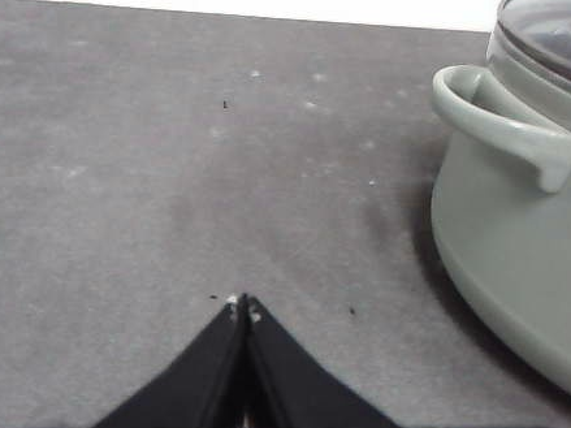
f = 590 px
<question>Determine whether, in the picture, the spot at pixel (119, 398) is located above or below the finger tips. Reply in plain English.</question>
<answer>In the picture, the spot at pixel (119, 398) is below the finger tips.</answer>
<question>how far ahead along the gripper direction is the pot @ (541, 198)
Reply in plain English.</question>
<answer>4 in from the fingertips.</answer>
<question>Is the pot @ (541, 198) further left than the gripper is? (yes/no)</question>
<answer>no</answer>
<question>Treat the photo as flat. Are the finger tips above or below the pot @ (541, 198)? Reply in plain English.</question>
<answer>The finger tips appear below the pot @ (541, 198) in the photo.</answer>
